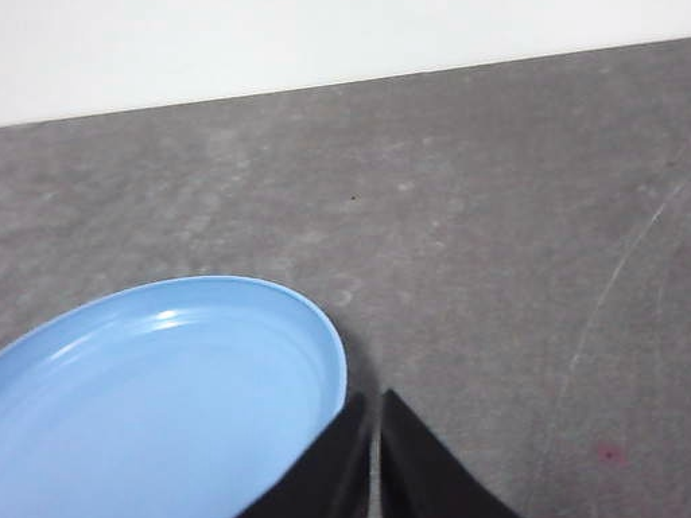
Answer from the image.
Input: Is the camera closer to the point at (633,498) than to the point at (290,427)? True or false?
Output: True.
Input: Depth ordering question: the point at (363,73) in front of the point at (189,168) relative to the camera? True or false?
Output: False.
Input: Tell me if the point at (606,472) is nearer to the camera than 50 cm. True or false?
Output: True.
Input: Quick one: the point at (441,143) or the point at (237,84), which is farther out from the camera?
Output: The point at (237,84).
